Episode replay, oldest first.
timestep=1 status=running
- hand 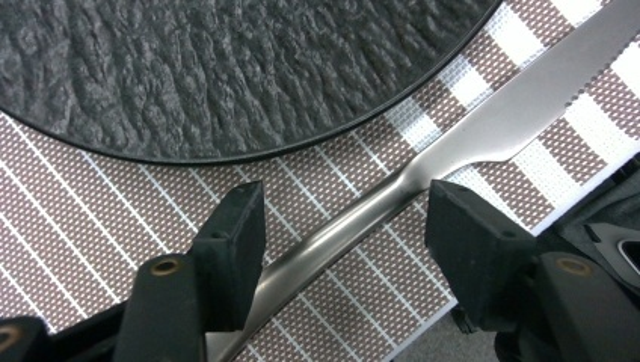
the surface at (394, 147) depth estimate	11.2 cm
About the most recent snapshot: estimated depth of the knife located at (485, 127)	11.0 cm
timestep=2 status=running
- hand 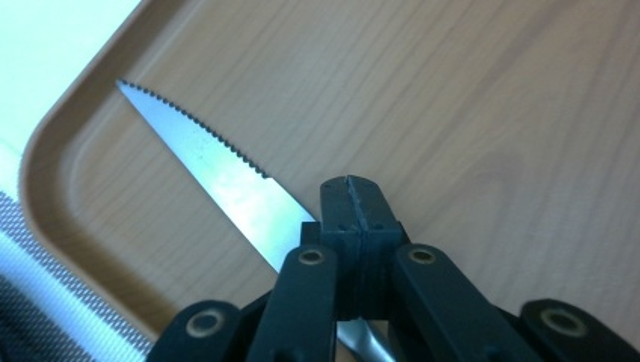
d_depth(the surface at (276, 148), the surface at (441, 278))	5.6 cm
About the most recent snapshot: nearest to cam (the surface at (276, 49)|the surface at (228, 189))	the surface at (228, 189)
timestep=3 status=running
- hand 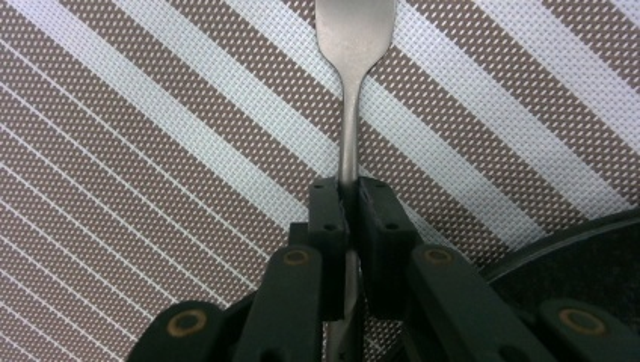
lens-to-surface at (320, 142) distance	10.8 cm
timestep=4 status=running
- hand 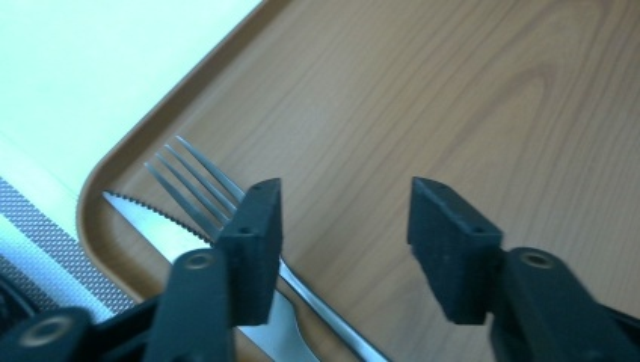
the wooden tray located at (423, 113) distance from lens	16.8 cm
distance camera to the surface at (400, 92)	17.2 cm
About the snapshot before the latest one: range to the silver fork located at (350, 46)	9.1 cm
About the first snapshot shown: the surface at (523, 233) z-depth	6.7 cm
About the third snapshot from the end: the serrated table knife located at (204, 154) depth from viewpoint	12.0 cm
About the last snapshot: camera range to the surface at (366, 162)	15.9 cm
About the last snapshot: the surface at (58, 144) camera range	16.1 cm
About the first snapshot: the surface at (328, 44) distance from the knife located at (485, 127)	5.9 cm
